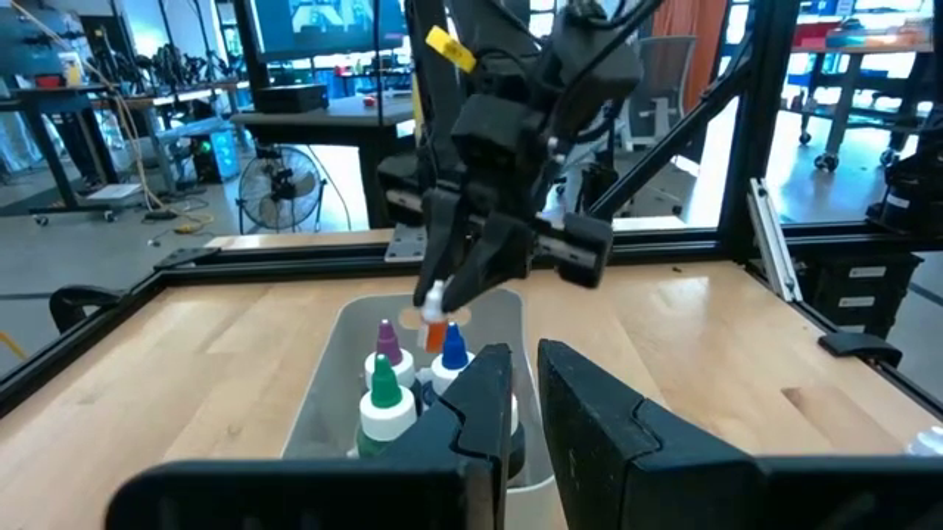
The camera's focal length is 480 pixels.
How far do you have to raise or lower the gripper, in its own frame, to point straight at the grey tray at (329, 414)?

12.7 centimetres down

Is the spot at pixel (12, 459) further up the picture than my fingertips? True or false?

false

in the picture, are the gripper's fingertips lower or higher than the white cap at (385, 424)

higher

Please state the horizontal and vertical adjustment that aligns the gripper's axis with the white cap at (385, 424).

5.3 centimetres to the left and 9.2 centimetres down

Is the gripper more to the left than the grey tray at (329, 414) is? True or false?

false

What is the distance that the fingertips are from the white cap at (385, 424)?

14.0 centimetres

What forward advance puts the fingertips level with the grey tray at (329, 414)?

14.7 centimetres

